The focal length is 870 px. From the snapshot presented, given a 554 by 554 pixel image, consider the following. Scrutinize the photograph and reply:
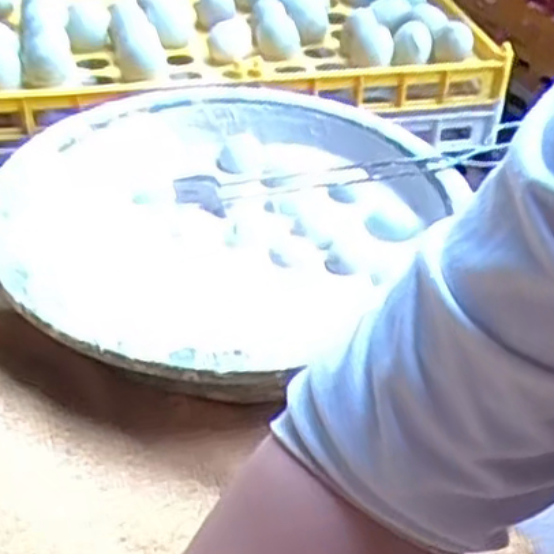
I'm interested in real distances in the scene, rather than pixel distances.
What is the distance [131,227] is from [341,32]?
1.565 ft

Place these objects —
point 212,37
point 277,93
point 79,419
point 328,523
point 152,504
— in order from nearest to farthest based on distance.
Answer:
point 328,523, point 152,504, point 79,419, point 277,93, point 212,37

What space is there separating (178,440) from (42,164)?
0.28 m

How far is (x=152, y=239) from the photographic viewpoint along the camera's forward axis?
2.525 ft

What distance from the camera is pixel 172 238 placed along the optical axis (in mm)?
776

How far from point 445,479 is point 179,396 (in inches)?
15.92

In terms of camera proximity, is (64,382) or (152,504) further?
(64,382)

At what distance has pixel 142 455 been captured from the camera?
1.992 ft

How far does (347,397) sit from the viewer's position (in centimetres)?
27.7

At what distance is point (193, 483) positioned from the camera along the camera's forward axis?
0.59m

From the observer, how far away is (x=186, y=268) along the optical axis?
0.74 m

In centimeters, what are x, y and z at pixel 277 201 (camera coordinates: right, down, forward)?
(0.1, -6.8, 79.7)

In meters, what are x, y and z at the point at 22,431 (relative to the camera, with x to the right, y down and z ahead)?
(-0.170, 0.104, 0.586)

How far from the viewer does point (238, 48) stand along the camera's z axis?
1.06 m

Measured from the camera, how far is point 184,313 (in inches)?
28.09

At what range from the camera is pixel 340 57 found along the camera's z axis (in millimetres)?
1029

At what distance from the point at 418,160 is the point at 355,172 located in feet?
0.19

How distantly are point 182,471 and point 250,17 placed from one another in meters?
0.66

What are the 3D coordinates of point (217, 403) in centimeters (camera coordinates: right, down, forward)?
(-4.4, 9.4, 64.9)

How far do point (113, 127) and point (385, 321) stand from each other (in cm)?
59.8

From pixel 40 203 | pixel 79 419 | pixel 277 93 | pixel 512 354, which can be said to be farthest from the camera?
pixel 277 93

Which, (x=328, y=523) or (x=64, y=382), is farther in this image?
(x=64, y=382)

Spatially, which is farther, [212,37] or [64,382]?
[212,37]
